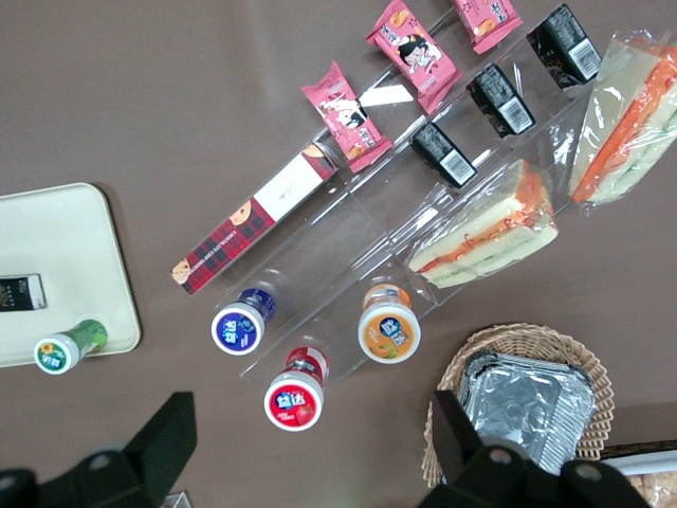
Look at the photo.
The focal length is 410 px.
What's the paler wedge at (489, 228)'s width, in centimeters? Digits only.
6.7
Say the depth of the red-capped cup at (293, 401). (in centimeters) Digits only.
38.3
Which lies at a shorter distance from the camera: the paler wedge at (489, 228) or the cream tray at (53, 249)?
paler wedge
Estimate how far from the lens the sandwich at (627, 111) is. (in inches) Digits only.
12.8
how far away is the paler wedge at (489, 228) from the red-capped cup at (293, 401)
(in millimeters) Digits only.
236
